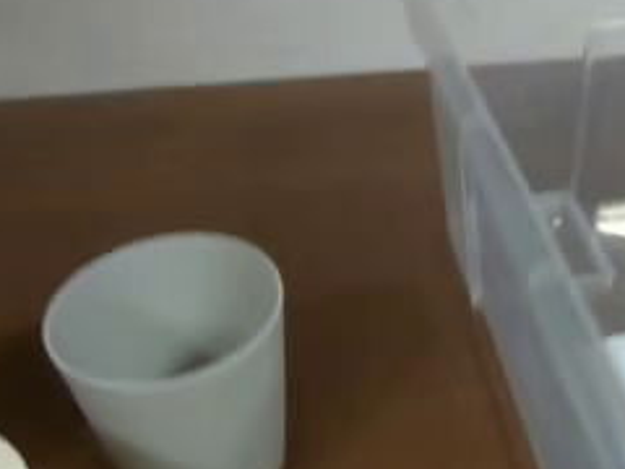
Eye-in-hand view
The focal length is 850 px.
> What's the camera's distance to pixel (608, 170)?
approx. 0.444 m
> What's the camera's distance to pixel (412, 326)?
approx. 0.392 m
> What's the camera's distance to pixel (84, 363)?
approx. 0.309 m
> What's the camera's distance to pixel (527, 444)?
approx. 0.326 m
